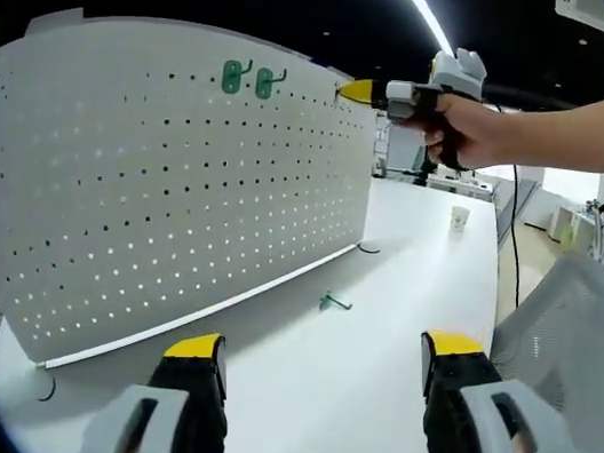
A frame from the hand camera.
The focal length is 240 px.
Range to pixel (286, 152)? 34.9 centimetres
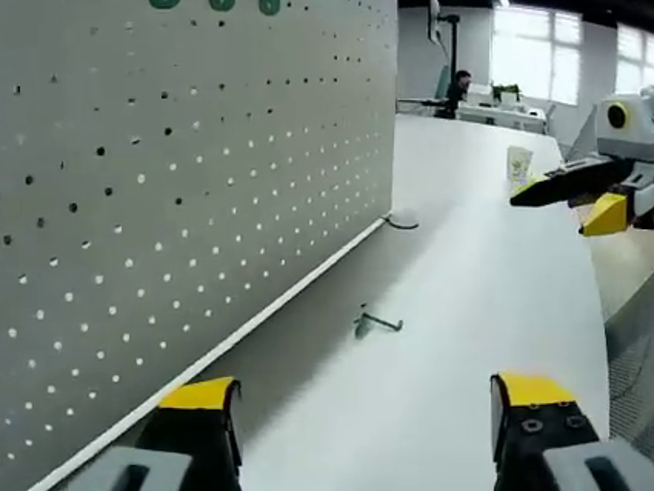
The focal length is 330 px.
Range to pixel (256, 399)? 24.9 centimetres
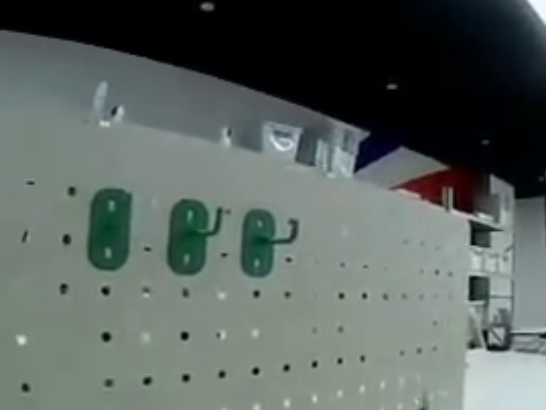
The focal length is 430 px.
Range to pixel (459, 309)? 41.8 centimetres
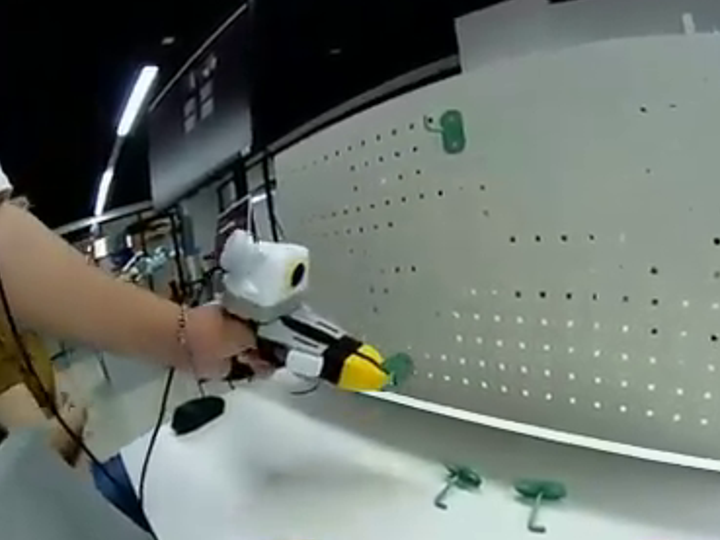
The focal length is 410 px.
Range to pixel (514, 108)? 33.0 centimetres
